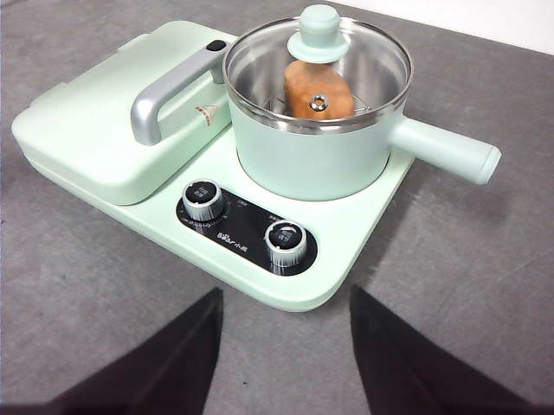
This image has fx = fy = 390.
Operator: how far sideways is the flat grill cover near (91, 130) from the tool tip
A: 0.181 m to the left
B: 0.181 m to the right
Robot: A
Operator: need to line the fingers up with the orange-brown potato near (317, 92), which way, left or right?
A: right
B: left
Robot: A
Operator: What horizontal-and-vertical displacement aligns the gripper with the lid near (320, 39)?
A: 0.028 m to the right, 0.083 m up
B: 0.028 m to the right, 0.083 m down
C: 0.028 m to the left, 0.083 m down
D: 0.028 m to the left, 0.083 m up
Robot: A
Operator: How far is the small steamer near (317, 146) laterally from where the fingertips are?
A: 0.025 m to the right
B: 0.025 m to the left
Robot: A
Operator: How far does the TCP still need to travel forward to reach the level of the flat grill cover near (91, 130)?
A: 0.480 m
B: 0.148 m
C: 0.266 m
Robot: C
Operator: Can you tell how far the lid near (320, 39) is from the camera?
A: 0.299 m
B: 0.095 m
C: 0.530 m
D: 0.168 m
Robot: A
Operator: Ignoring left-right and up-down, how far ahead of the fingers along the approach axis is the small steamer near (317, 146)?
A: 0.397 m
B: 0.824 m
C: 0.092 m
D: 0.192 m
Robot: D
